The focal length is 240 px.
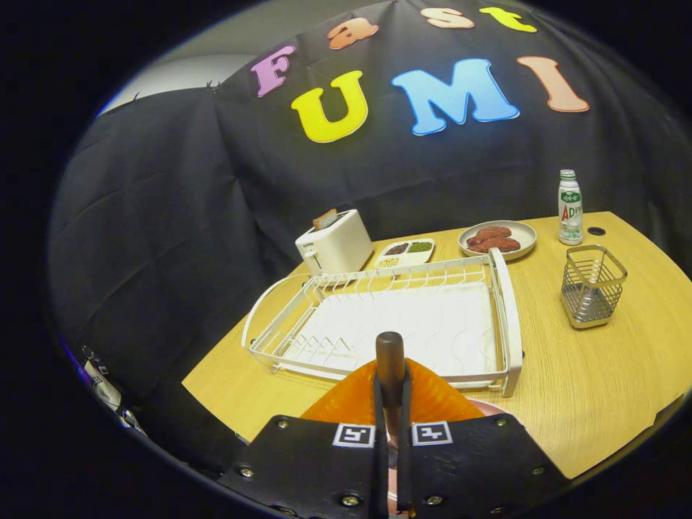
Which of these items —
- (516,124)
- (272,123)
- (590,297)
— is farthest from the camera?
(272,123)

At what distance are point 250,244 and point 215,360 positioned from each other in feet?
2.240

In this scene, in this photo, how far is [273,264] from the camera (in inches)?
45.32

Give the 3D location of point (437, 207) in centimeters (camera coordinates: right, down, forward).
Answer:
(28.5, -19.6, 69.9)

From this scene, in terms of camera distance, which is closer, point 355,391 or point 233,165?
point 355,391

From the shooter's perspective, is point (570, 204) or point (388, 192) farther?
point (388, 192)

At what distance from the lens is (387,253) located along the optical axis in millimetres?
679

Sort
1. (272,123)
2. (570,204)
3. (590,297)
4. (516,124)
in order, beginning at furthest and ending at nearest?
(272,123)
(516,124)
(570,204)
(590,297)

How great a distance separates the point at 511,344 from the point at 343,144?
81.5cm

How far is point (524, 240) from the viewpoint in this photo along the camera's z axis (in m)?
0.455

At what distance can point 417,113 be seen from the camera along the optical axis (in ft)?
1.929

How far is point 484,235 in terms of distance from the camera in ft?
1.771

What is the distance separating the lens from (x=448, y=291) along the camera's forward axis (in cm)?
40.1

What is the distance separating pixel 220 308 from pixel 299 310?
0.571 meters

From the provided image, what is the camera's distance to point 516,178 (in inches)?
21.13

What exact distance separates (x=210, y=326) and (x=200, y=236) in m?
0.427

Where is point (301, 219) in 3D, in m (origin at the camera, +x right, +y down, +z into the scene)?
(-0.186, -0.187, 0.951)

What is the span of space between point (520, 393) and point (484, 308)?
173mm

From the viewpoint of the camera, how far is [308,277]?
78.9cm

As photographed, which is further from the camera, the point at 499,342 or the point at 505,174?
the point at 505,174

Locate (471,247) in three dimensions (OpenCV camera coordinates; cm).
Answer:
(29.8, -3.6, 51.1)

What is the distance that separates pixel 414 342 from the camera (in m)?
0.325

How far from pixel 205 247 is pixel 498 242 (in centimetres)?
107.1
